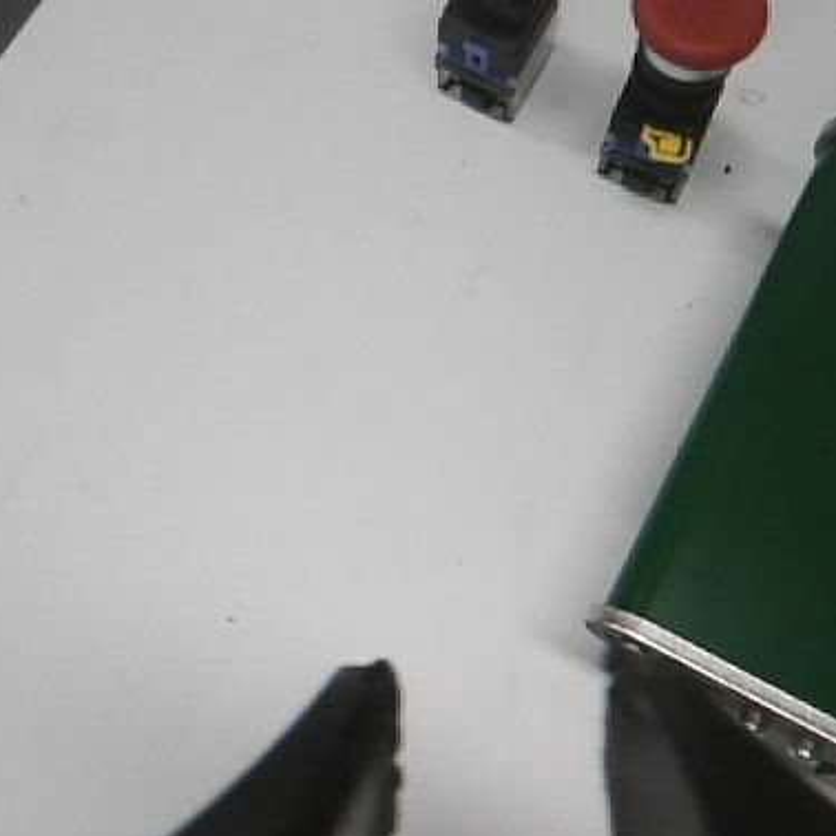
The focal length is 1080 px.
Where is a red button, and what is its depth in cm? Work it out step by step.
Pixel: (726, 38)
Edges: (642, 35), (761, 35)
Apparent size = 761 − 642 = 119 px
Actual size ≈ 3.3 cm
Depth = focal length × actual size ÷ apparent size = 1080 × 3.3 ÷ 119 = 29.9 cm
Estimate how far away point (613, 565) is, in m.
0.337
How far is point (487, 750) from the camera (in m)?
0.320
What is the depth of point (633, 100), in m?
0.337
